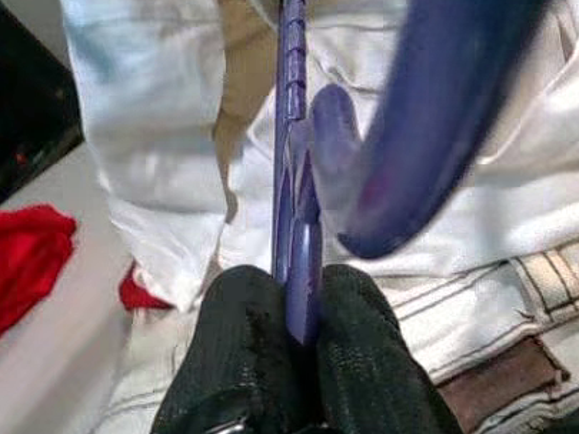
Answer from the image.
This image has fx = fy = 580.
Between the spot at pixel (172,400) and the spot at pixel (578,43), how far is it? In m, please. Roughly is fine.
Just about 0.16 m.

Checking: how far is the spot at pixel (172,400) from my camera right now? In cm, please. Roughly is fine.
About 6 cm.

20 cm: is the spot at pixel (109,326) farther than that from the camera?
Yes

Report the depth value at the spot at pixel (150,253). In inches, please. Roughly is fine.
Estimated at 11 in.

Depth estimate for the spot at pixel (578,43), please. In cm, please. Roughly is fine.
Roughly 18 cm.

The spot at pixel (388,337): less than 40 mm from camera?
No

